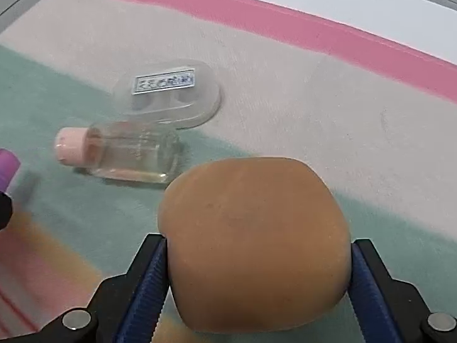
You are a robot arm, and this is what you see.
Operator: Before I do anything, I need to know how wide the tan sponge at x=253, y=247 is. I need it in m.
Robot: Approx. 0.054 m
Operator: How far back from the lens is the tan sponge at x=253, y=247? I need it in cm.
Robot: Approx. 10.6 cm
